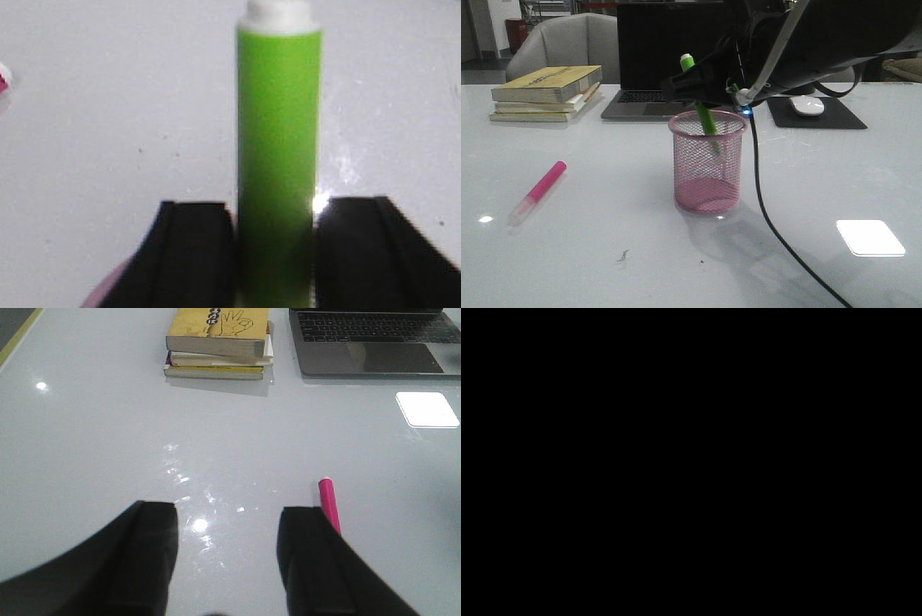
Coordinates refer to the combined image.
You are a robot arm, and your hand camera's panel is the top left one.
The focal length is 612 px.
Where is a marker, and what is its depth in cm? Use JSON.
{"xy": [276, 192], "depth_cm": 10.5}
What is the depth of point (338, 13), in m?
0.35
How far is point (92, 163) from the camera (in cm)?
28.3
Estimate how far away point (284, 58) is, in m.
0.10
